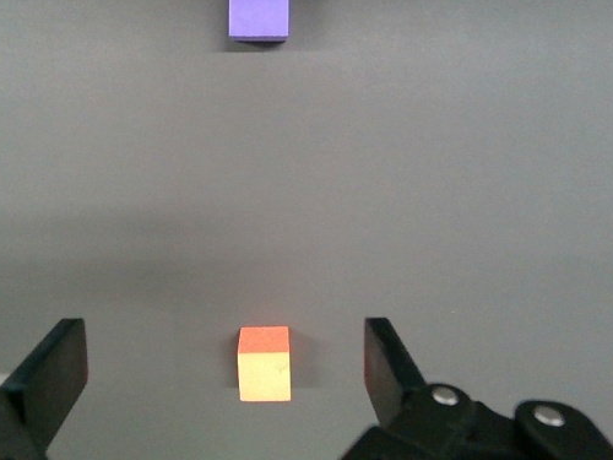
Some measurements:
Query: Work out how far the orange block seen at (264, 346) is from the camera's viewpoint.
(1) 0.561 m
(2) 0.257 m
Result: 1
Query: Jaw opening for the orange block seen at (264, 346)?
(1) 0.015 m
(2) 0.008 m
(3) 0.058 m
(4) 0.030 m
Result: 3
